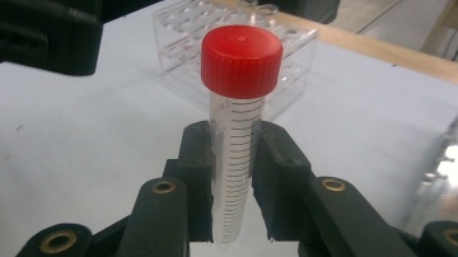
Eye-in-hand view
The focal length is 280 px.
(1) Tell me how wide the red cap is. Use centimeters.
Solution: 1.8 cm.
